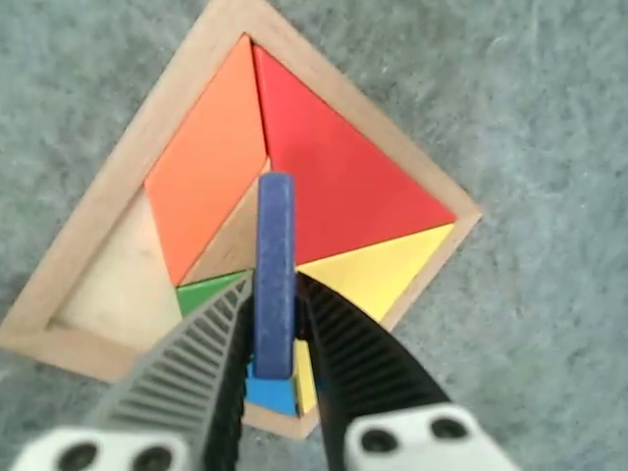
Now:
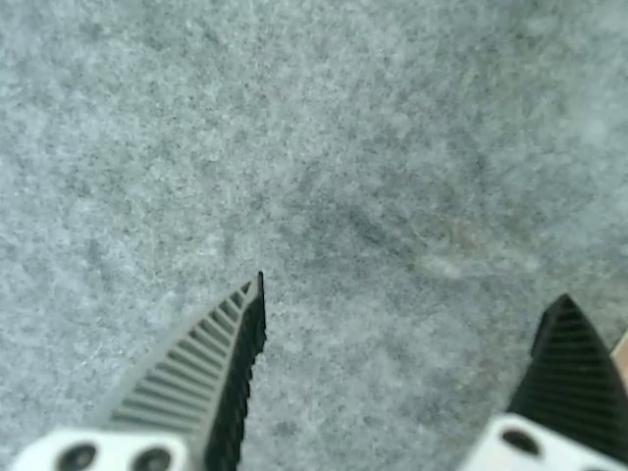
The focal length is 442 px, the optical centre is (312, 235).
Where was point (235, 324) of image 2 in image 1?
on the gripper
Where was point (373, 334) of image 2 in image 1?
out of view
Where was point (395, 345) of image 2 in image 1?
out of view
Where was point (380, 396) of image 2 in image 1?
out of view
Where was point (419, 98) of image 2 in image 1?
out of view
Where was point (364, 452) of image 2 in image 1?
out of view
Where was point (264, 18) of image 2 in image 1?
out of view
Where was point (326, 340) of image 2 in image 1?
out of view
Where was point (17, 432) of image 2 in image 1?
out of view
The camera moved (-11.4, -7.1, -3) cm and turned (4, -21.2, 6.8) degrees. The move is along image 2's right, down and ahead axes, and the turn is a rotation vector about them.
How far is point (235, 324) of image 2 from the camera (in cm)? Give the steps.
In image 1: it moves with the camera, so can't triangulate
Estimated depth ≈ 10.4 cm
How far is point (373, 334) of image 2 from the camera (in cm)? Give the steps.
In image 1: out of view, so can't triangulate
Estimated depth ≈ 16.0 cm
